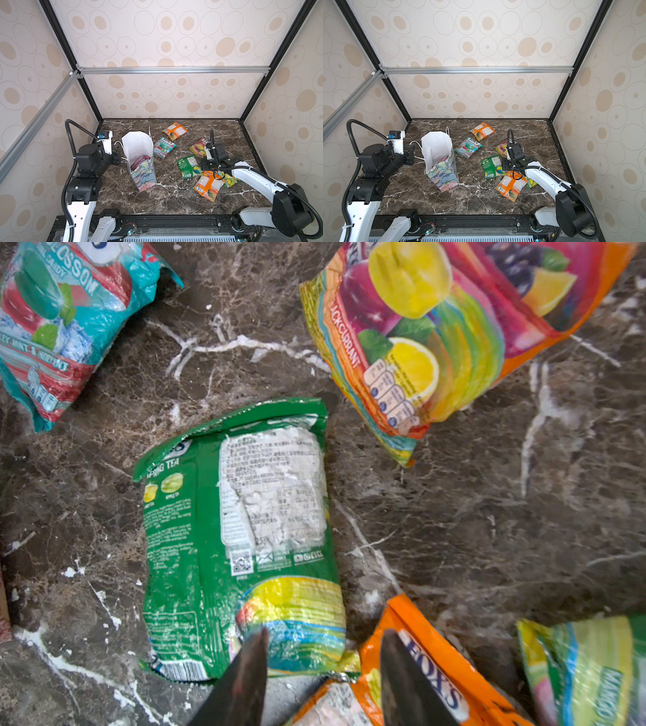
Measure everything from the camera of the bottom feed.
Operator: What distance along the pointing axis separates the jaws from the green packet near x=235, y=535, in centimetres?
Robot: Approximately 6 centimetres.
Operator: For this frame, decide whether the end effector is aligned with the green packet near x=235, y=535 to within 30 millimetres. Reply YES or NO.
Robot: NO.
